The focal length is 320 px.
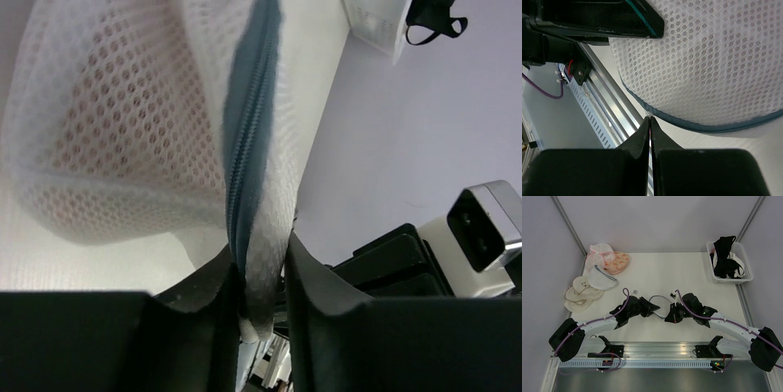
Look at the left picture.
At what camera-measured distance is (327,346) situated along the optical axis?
0.052 meters

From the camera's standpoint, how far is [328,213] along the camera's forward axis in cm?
76.5

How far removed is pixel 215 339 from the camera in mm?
61

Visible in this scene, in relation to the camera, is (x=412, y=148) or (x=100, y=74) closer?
(x=100, y=74)

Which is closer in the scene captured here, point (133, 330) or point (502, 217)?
point (133, 330)

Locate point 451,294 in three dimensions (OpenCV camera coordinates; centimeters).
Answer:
(11.4, 5.9, 19.3)

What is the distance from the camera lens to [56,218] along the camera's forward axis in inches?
6.43

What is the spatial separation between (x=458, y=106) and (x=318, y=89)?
289mm

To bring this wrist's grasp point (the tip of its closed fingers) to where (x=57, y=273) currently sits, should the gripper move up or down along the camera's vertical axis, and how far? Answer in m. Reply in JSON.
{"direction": "down", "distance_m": 0.028}

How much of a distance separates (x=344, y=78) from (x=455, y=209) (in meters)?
0.553

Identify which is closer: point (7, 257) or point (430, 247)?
point (7, 257)

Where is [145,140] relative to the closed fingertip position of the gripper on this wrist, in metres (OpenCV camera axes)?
(-0.061, -0.048, 0.017)

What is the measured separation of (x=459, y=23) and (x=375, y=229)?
1.383ft

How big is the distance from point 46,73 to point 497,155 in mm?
720

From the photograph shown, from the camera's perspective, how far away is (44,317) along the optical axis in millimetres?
33

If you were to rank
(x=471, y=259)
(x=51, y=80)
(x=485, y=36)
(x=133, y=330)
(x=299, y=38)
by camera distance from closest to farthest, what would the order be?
1. (x=133, y=330)
2. (x=51, y=80)
3. (x=471, y=259)
4. (x=299, y=38)
5. (x=485, y=36)

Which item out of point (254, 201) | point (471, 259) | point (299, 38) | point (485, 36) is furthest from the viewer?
point (485, 36)

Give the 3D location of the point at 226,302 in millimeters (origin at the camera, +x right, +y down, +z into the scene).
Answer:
(-10, 26, 80)

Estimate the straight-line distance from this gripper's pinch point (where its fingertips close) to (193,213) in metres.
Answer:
0.065

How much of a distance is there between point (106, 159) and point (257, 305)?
0.107m

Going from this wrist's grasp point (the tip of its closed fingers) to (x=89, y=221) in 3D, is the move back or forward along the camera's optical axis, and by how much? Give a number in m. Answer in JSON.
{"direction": "forward", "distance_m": 0.021}

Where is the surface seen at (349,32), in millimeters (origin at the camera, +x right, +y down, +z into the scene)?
(172, -339, 651)

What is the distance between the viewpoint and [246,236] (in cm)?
10.6

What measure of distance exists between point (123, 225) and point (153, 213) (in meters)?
0.018

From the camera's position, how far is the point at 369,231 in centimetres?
73.6

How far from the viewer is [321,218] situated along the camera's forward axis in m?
0.775

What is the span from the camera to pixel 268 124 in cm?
10.3
